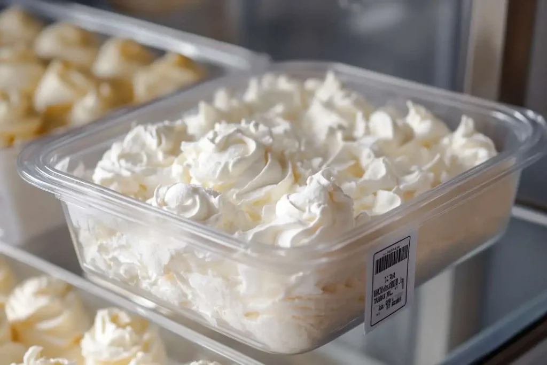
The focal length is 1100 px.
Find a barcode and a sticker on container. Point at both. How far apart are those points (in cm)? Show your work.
Barcode: pixel (391, 258), depth ≈ 43.3 cm
Sticker on container: pixel (390, 279), depth ≈ 43.7 cm
Difference in the image plane ≈ 0.8 cm
Depth difference = 43.7 - 43.3 = 0.4 cm
Distance = √(difference in the image plane² + depth difference²) = √(0.8² + 0.4²) = 0.9 cm
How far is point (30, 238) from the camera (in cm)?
57.0
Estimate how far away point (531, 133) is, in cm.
51.6
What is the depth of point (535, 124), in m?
0.526
